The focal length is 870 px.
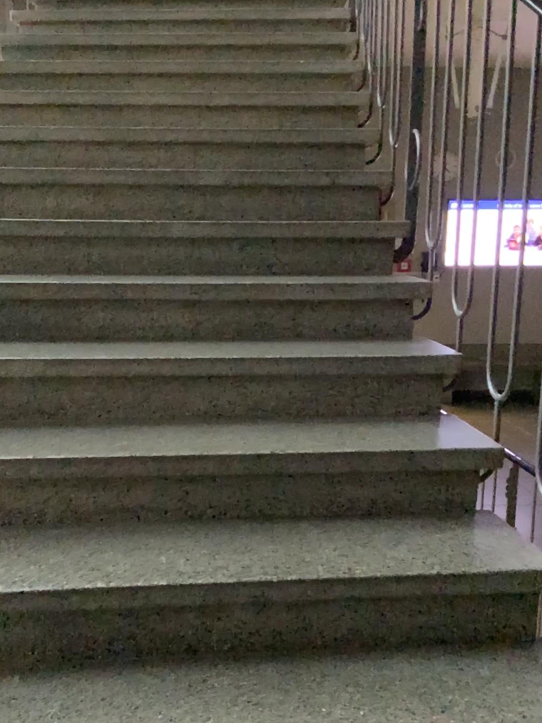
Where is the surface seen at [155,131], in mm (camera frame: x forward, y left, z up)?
(3234, 425, 842)

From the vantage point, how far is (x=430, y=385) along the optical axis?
2.18 m

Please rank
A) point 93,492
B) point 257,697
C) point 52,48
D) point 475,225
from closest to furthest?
1. point 257,697
2. point 93,492
3. point 475,225
4. point 52,48

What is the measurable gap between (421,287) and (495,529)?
82 cm

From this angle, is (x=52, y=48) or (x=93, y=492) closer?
(x=93, y=492)

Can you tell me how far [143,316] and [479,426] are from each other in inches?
37.1

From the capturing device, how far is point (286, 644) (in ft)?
5.21

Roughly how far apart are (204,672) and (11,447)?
655 millimetres

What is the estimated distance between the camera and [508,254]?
1994 millimetres

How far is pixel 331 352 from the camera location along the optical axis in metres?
2.20

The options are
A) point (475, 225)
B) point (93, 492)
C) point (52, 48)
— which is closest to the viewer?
point (93, 492)

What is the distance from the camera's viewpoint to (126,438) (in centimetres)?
188

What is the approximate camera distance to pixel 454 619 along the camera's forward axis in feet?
5.33

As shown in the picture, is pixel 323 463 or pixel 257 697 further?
pixel 323 463

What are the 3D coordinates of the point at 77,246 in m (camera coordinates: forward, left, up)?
(2.59, 0.58, 0.34)

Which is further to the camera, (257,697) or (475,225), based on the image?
(475,225)

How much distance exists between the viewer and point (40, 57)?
12.6 ft

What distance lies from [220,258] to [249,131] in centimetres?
83

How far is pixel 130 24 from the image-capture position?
4.23m

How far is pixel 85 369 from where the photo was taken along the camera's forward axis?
2097 millimetres

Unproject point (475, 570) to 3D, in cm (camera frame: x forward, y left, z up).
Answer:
(161, -38, -39)

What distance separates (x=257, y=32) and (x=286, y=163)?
4.35 feet

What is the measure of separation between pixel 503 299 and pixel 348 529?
655mm
